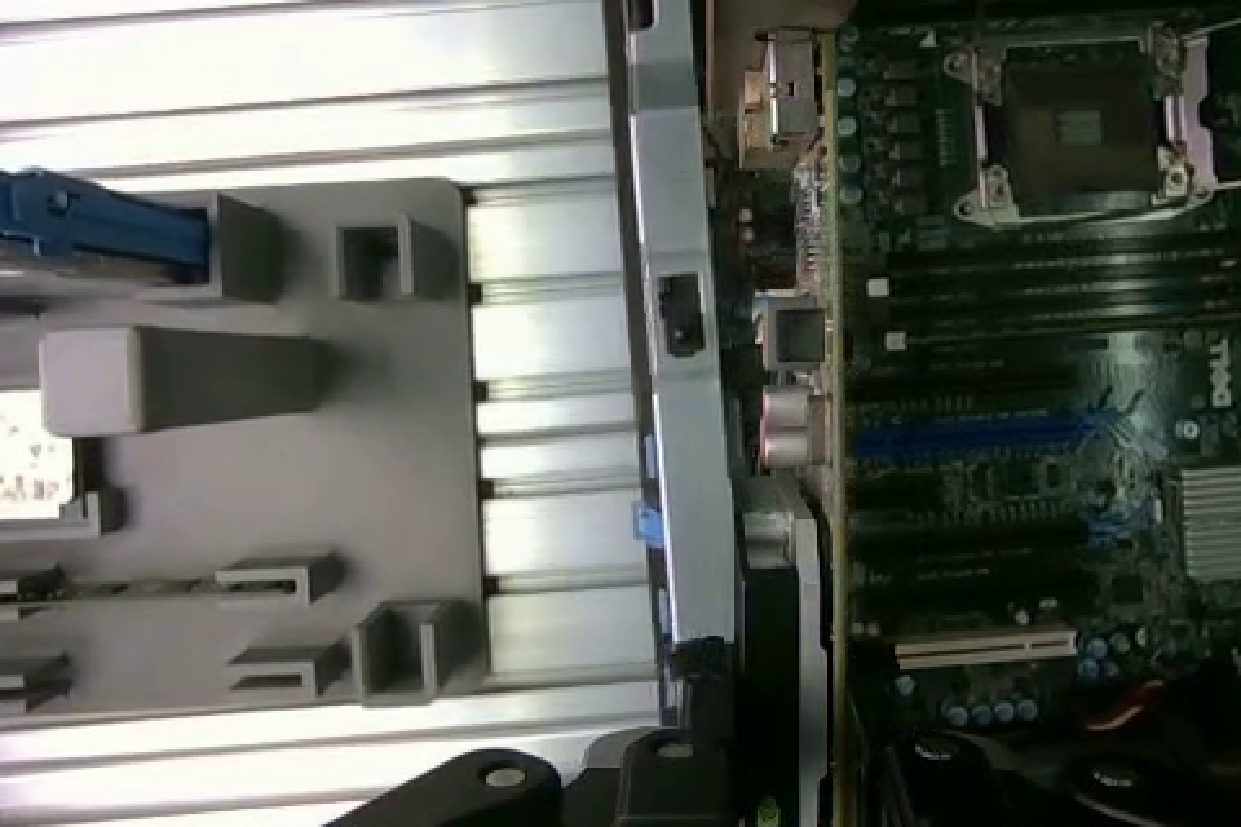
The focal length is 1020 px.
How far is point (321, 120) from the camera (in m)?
0.411
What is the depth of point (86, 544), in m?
0.404
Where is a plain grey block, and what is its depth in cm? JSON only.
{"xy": [117, 381], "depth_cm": 26.6}
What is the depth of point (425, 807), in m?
0.093
